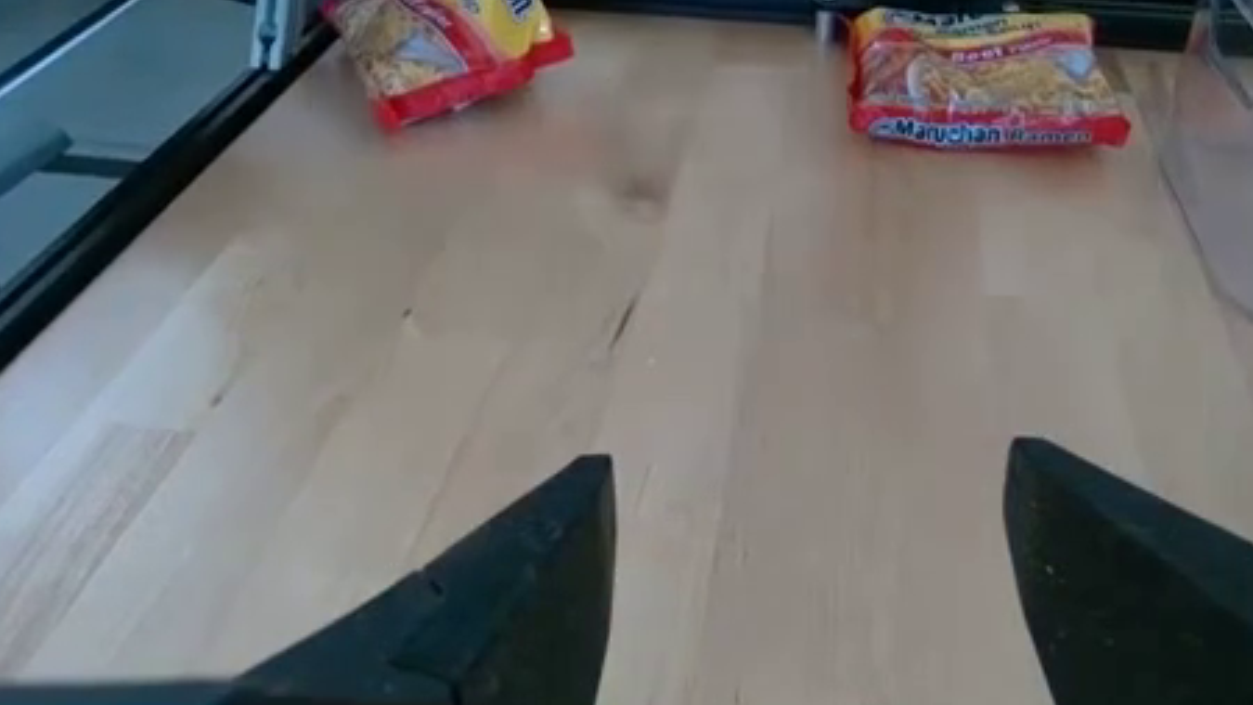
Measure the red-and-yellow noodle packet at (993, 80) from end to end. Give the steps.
True span ≈ 12.7 cm
Edge pixels: (854, 76), (1110, 84)
Span in pixels = √((1110 − 854)² + (84 − 76)²) = 256 px
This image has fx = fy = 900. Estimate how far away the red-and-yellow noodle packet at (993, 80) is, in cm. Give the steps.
Distance from the camera = focal length × true span / span in pixels = 900 × 12.7 / 256 = 44.6 cm
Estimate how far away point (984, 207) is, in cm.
41.9
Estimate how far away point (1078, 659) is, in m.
0.088
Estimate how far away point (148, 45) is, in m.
2.101
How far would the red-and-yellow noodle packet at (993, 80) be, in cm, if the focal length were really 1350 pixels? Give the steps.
Distance from the camera = focal length × true span / span in pixels = 1350 × 12.7 / 256 = 67.0 cm
